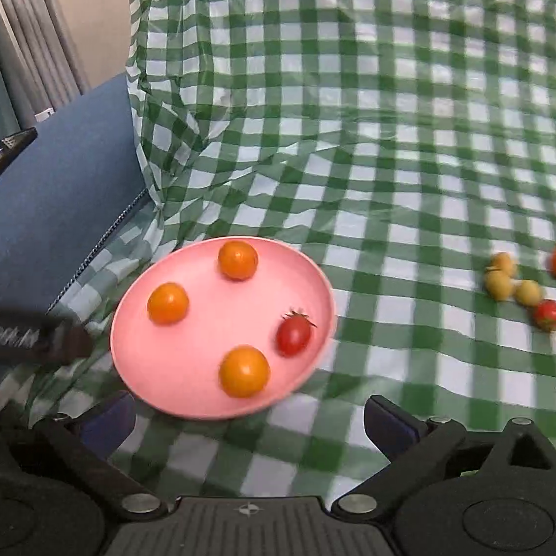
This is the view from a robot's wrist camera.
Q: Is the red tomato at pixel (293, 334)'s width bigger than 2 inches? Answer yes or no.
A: No
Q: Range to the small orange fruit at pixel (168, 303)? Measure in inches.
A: 12.9 inches
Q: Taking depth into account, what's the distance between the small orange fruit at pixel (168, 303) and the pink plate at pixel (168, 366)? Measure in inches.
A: 2.2 inches
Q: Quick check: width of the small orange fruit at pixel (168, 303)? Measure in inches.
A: 1.5 inches
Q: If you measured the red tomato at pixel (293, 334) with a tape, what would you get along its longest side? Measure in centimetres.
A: 3.7 centimetres
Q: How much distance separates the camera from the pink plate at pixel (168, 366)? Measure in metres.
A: 0.308 metres
